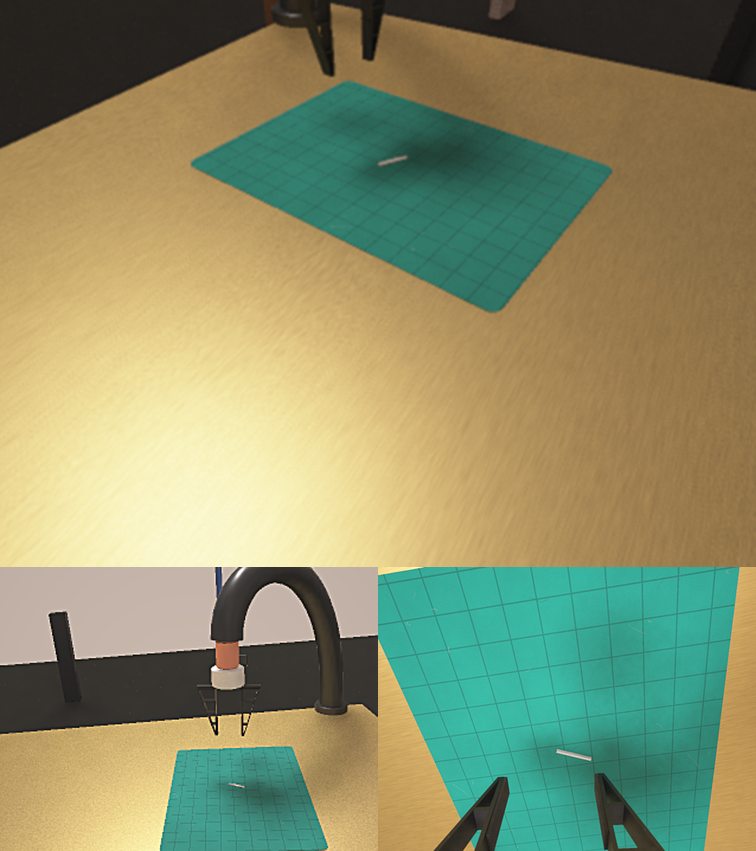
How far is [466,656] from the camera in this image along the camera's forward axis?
213mm

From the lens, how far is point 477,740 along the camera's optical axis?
248 mm

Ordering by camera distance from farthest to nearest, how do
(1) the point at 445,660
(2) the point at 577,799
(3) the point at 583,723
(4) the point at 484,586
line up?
(2) the point at 577,799 > (3) the point at 583,723 > (1) the point at 445,660 > (4) the point at 484,586

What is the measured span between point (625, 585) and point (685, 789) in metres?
0.21

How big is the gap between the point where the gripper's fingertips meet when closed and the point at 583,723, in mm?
100

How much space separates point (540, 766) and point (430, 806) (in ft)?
0.44

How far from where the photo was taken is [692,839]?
1.030 feet

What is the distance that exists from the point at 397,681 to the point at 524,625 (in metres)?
0.12

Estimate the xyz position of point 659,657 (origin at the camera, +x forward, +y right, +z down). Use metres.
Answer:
(0.216, 0.077, -0.042)

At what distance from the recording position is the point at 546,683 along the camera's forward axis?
0.22 metres

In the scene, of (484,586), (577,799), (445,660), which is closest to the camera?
(484,586)

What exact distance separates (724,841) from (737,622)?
0.26 m

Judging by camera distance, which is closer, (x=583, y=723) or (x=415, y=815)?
(x=583, y=723)

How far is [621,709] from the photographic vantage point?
0.24 meters

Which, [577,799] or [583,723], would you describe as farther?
[577,799]

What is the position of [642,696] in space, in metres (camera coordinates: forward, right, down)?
(0.231, 0.067, -0.011)

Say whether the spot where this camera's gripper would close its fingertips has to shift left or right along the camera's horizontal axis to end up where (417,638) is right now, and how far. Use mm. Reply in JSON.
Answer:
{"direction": "left", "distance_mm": 110}

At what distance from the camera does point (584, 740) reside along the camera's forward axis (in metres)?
0.25

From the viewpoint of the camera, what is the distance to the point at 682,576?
190mm

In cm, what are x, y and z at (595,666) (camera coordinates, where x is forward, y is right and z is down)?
(21.8, 2.4, -3.6)

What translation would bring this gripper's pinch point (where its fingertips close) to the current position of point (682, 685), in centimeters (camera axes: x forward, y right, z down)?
(7.7, 11.0, -6.3)

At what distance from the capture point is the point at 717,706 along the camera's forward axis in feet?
0.78

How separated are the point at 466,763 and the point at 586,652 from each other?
16.1 centimetres

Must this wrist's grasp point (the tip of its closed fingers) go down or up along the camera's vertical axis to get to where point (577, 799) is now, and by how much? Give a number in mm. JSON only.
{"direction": "down", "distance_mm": 57}

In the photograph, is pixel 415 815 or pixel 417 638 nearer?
pixel 417 638

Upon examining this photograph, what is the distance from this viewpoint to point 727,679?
22.6 cm

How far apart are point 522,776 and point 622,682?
13.9cm
